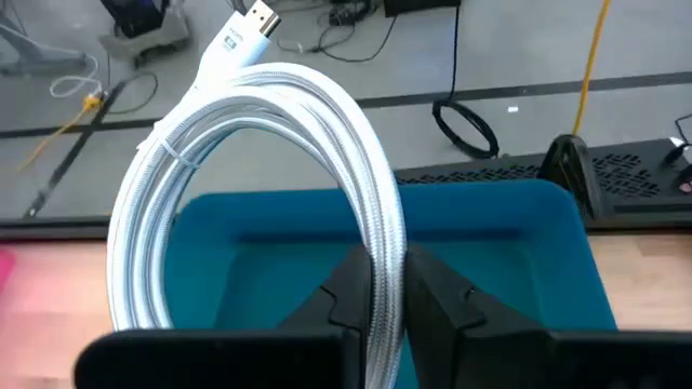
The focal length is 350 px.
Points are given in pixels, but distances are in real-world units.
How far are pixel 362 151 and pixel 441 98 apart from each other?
5.354 feet

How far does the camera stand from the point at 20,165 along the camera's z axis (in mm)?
1864

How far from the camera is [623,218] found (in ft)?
0.813

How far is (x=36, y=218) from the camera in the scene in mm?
343

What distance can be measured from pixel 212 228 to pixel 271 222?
4.6cm

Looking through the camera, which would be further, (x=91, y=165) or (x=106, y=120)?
(x=106, y=120)

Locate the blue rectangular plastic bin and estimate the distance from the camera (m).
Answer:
(519,249), 0.259 m

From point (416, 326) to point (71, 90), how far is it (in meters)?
2.873

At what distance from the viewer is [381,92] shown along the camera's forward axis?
1.717m

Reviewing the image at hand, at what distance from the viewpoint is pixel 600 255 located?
25.0 centimetres

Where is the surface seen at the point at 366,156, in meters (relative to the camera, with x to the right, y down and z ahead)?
(0.006, -0.013, 0.109)

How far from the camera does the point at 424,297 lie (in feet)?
0.246

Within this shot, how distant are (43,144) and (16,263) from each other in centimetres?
215.2

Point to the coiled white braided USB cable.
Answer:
(260,184)

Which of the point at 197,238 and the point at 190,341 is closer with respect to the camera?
the point at 190,341

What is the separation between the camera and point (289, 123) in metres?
0.124

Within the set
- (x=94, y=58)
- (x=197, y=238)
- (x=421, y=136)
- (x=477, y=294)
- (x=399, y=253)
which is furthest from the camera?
(x=94, y=58)

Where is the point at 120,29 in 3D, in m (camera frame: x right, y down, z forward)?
(-1.445, -1.067, 2.212)

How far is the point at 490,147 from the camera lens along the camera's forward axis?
1.209 m
